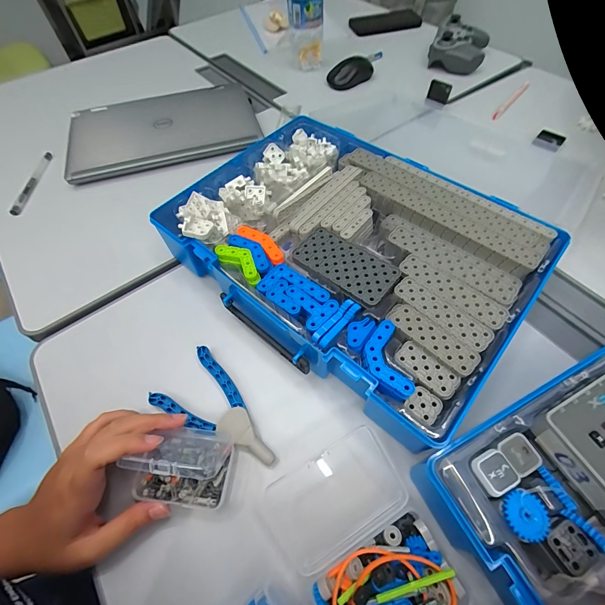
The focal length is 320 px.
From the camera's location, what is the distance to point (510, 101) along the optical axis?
1.764ft

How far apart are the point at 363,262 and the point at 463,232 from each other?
4.33 inches

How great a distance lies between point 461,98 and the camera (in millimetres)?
546

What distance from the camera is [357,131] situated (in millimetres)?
495

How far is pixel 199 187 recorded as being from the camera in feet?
1.231

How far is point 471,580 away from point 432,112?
2.004 ft

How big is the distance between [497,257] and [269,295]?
0.226m

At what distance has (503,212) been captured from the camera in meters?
0.332

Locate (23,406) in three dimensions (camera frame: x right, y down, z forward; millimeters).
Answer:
(-509, 190, 582)

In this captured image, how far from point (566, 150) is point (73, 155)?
33.54 inches

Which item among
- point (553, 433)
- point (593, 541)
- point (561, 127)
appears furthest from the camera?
point (561, 127)

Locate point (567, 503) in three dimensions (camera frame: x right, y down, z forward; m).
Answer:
(0.173, 0.131, 0.207)

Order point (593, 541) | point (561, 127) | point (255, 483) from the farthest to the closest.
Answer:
point (561, 127) → point (255, 483) → point (593, 541)

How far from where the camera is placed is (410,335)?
27.3 centimetres

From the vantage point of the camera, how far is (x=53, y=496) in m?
0.237

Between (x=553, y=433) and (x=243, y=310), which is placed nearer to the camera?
(x=553, y=433)

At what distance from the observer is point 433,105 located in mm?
534

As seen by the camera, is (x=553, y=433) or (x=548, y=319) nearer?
(x=553, y=433)

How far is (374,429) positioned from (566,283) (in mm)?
280

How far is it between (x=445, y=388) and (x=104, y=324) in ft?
1.211

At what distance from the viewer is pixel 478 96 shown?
0.549 m

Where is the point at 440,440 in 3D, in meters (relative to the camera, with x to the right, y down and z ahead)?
(0.100, 0.100, 0.230)

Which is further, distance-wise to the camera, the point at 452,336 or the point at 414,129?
the point at 414,129
